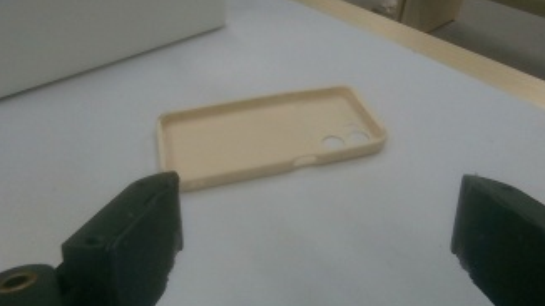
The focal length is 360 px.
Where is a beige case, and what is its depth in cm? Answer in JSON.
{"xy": [243, 139], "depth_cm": 28.1}
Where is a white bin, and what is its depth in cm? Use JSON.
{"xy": [34, 24], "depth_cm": 29.3}
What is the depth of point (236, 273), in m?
0.20
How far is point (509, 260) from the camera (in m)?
0.08
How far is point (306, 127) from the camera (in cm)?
29.2
